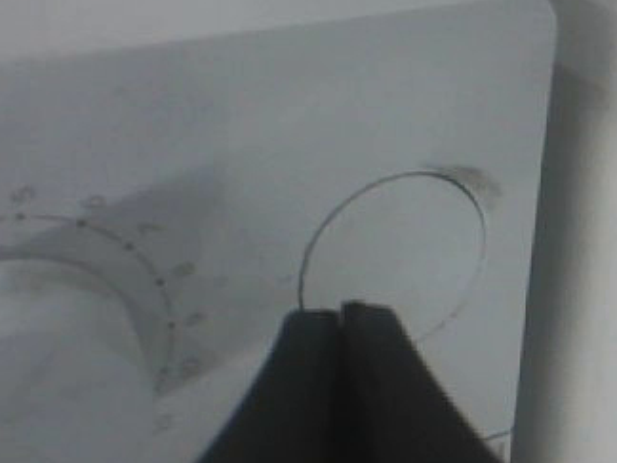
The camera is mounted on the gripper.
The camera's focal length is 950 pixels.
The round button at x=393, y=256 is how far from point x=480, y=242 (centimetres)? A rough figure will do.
2 centimetres

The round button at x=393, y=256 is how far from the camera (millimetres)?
166 millimetres

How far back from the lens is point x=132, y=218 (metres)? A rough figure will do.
0.14 metres

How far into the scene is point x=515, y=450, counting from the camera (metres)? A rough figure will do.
0.22 metres

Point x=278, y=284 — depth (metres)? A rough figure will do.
0.16 metres

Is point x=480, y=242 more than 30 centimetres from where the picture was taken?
no

